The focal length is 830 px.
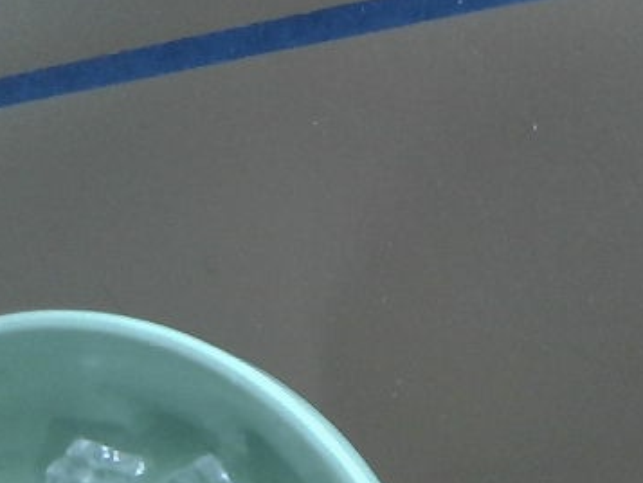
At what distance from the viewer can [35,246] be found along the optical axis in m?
0.278

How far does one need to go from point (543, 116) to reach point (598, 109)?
15 mm

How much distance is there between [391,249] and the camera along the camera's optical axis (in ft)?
0.784

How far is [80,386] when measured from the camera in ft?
0.661

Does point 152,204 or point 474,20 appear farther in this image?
point 152,204

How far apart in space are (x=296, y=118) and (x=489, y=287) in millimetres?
76

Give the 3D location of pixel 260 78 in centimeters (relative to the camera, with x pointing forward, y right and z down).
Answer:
(25.5, -1.9, -5.0)

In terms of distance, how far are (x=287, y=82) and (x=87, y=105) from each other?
2.73 inches

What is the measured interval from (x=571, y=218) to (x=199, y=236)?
11.2 centimetres

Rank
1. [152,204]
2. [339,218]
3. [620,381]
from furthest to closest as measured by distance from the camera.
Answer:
[152,204]
[339,218]
[620,381]

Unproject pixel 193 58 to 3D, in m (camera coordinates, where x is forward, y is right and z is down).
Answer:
(0.262, -0.040, -0.057)

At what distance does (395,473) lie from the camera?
23.5 centimetres

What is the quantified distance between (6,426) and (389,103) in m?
0.132

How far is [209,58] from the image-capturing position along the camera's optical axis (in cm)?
26.1

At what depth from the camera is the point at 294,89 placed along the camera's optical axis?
0.251 metres

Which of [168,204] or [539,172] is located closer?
[539,172]

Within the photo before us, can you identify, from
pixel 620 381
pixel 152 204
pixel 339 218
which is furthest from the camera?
pixel 152 204

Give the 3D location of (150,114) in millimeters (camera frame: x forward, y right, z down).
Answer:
(266, -54, -40)

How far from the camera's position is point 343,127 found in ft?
0.805

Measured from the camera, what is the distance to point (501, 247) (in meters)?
0.229

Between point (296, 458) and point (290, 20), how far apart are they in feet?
0.422

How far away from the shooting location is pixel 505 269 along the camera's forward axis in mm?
228
